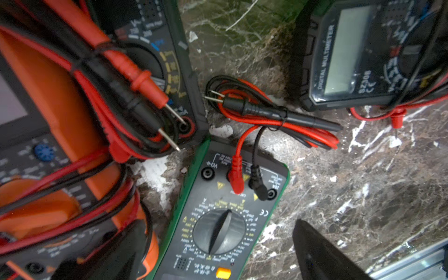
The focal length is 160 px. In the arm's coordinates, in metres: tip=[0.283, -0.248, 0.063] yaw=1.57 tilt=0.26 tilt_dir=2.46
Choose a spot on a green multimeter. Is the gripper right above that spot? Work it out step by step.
Green multimeter: at (218, 218)
Spot straight below the gripper: (213, 200)
Error right in the picture ≈ 0.004 m
Error up in the picture ≈ -0.016 m
Picture right, in the arm's axes = (cos(yaw), sin(yaw)) = (cos(1.57), sin(1.57)) = (0.001, 1.000)
Picture up, in the arm's axes = (-sin(yaw), cos(yaw)) = (-1.000, 0.001)
Move = error right * picture right + error up * picture up = 0.004 * (0.001, 1.000) + (-0.016) * (-1.000, 0.001) = (0.016, 0.004) m
New position = tip + move = (0.283, -0.248) + (0.016, 0.004) = (0.299, -0.244) m
Length of the move = sqrt(0.016^2 + 0.004^2) = 0.016 m
Lined up (within 0.02 m)? 0.016 < 0.02, so yes
